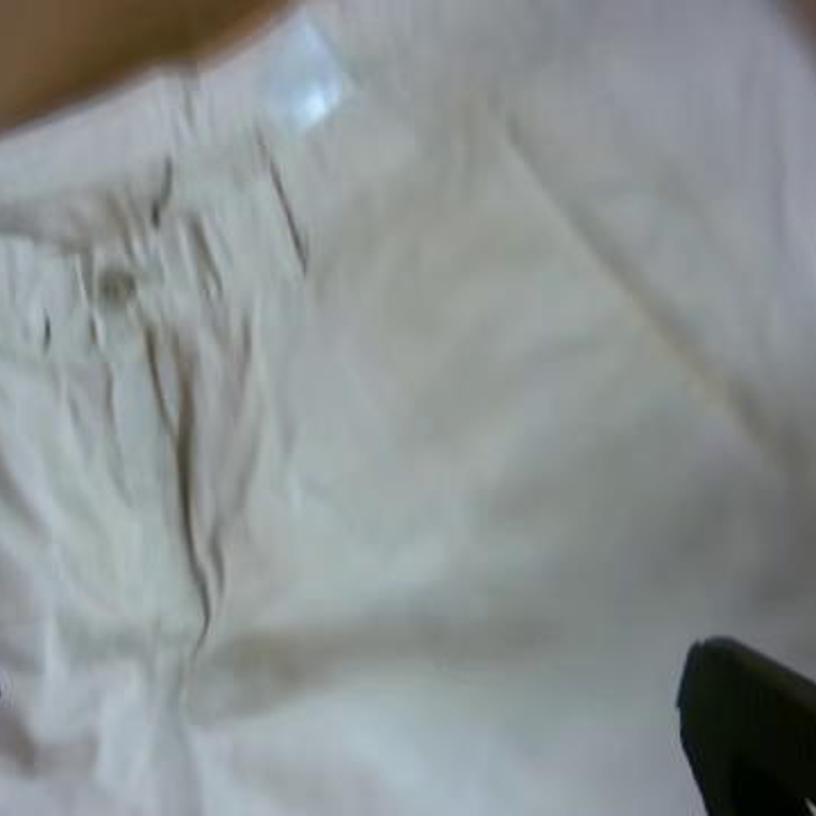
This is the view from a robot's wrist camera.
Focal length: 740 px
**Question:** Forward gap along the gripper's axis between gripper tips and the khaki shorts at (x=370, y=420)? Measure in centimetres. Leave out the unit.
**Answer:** 18.8

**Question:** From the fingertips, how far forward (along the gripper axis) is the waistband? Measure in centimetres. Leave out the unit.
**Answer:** 28.6

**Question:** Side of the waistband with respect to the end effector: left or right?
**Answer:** left

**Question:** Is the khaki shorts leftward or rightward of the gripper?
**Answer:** right

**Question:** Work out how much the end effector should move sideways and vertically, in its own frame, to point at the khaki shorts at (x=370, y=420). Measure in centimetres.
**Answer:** right 1.2; down 5.4

